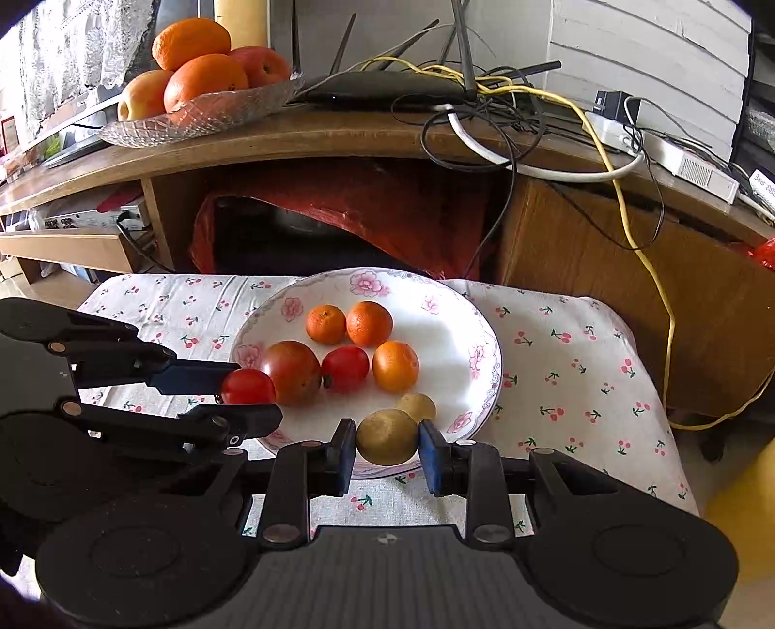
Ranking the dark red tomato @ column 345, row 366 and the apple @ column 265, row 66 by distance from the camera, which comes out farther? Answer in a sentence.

Out of the dark red tomato @ column 345, row 366 and the apple @ column 265, row 66, the one further from the camera is the apple.

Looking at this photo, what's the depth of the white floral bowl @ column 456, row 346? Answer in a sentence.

The white floral bowl @ column 456, row 346 lies at roughly 26 cm from the camera.

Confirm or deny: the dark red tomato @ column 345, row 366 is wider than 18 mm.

Yes

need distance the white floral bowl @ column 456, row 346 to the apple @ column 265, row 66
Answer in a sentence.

The vector from the white floral bowl @ column 456, row 346 to the apple @ column 265, row 66 has a length of 34 cm.

